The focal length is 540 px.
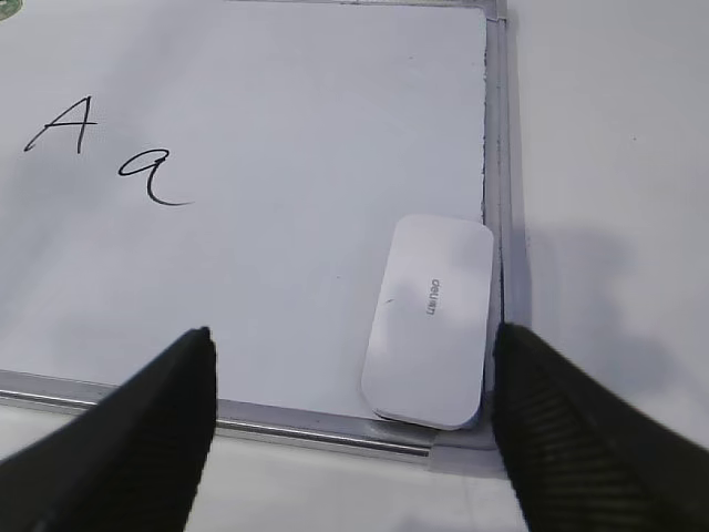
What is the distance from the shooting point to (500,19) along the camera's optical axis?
515mm

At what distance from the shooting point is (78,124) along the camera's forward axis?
462mm

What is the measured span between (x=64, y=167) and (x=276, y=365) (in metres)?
0.250

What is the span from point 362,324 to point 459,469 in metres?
0.099

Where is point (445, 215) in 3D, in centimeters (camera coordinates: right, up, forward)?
(6.3, 2.1, 38.3)

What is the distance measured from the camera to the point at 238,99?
1.542 ft

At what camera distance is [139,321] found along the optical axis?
0.348 m

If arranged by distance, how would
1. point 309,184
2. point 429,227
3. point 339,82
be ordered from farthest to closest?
point 339,82 → point 309,184 → point 429,227

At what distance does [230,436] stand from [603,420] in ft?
0.854

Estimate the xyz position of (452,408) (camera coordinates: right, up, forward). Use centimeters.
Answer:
(4.9, -8.3, 27.9)

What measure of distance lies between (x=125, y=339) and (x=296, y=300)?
0.354 feet

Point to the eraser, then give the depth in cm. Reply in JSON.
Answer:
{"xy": [432, 319], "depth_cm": 30.5}

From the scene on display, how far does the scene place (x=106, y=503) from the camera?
0.069 metres

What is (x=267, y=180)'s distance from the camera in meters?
0.413

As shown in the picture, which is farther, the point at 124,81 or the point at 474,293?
the point at 124,81

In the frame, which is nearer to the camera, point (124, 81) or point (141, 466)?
point (141, 466)

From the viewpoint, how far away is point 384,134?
43.5 centimetres

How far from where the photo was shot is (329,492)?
0.945 ft
